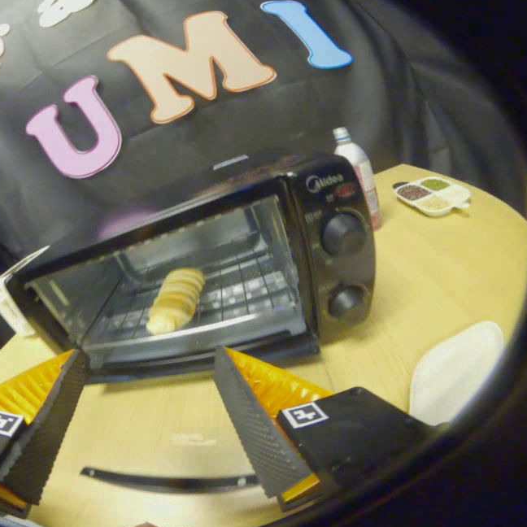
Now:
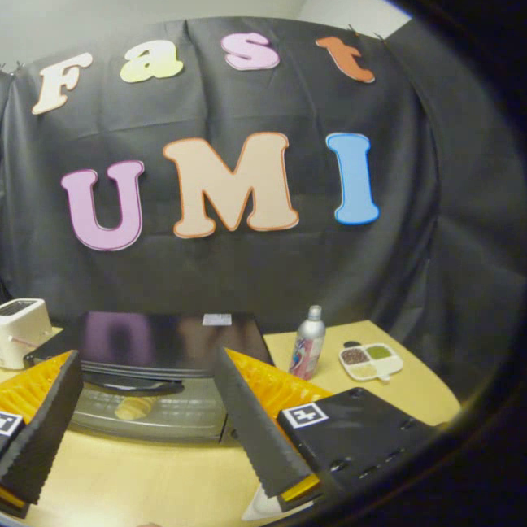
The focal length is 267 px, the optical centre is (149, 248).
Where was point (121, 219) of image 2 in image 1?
[97, 135]
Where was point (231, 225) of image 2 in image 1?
[209, 94]
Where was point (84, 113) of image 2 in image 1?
[21, 64]
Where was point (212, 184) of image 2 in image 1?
[170, 65]
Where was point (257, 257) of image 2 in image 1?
[252, 118]
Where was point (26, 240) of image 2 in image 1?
[18, 200]
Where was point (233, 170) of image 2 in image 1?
[184, 48]
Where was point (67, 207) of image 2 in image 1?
[42, 150]
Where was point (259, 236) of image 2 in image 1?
[243, 97]
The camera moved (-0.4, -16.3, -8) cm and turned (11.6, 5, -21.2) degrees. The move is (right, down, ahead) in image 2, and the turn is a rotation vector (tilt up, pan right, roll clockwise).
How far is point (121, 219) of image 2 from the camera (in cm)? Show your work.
Same point in image 1: (97, 135)
Lens distortion: too large to triangulate
Estimated depth: about 82.1 cm
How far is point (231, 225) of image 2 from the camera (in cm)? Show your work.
Same point in image 1: (209, 94)
Lens distortion: too large to triangulate
Estimated depth: about 71.9 cm
